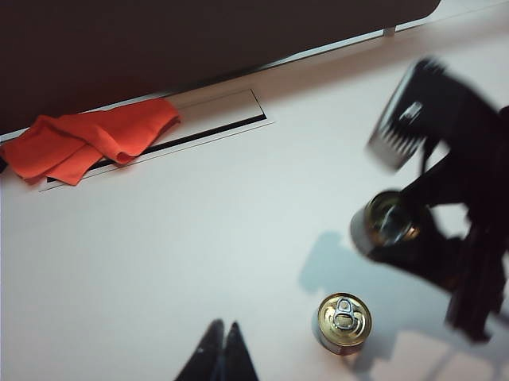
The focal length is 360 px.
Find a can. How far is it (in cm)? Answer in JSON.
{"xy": [345, 321], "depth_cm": 33.6}
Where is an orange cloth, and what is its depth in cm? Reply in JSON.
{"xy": [59, 147], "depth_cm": 62.2}
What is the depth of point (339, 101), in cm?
64.3
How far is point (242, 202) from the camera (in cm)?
52.4
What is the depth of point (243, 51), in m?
0.664
